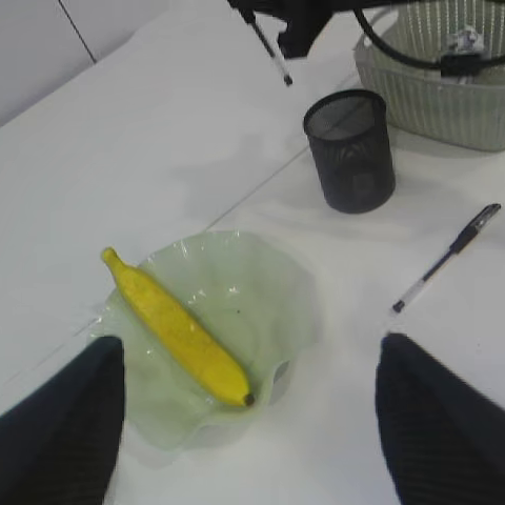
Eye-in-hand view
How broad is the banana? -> approximately 3.7 cm
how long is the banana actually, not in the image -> approximately 19.6 cm
